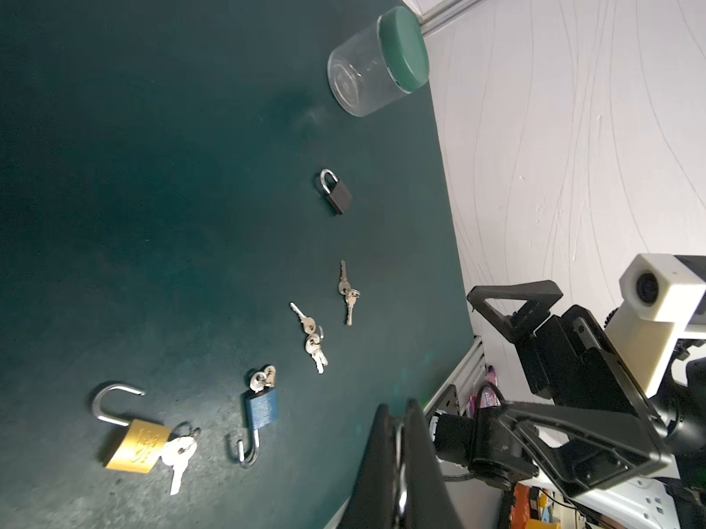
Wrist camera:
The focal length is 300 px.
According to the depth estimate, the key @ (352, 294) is 0.370 m from the camera.
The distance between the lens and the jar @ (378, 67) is 0.346 m.
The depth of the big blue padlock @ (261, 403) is 0.251 m.
